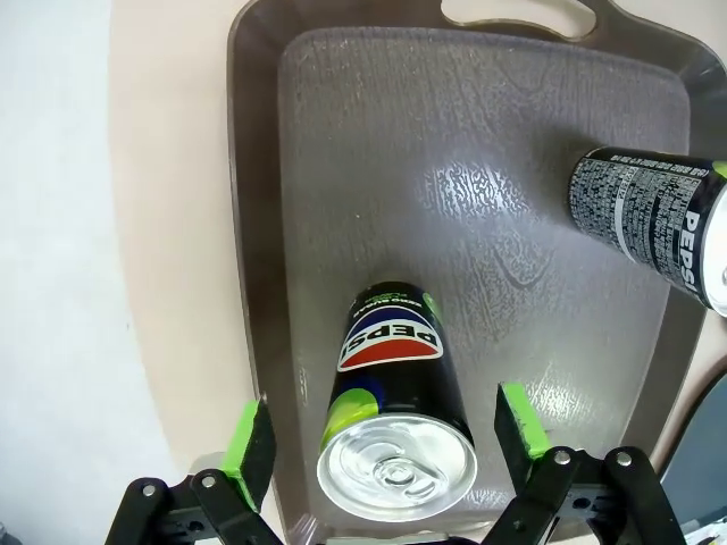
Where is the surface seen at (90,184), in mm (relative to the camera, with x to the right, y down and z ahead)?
(-173, -60, 216)

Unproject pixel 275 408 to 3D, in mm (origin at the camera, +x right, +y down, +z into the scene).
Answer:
(-54, 80, 243)

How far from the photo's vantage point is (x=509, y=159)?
0.660ft

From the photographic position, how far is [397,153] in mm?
203

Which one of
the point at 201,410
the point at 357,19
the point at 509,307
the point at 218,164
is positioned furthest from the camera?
the point at 201,410

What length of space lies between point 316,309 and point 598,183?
0.537 ft

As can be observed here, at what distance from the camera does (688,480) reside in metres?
0.293

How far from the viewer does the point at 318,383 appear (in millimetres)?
251

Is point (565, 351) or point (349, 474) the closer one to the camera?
point (349, 474)

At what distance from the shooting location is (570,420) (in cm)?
25.7

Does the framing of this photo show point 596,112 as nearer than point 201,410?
Yes

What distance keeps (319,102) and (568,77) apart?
0.134 metres

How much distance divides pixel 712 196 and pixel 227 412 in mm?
292

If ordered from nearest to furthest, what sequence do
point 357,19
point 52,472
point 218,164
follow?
1. point 357,19
2. point 218,164
3. point 52,472

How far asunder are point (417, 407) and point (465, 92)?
155 mm

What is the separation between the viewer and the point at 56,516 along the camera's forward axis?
14.57 inches

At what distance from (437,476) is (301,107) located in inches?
7.02

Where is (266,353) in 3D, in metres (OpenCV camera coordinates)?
(-0.055, 0.042, 0.225)

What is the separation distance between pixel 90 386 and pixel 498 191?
0.328 meters

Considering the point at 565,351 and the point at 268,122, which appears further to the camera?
the point at 565,351

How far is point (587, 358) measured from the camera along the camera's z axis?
240 millimetres

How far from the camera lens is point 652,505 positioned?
0.209 feet

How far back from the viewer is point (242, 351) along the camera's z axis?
0.248m
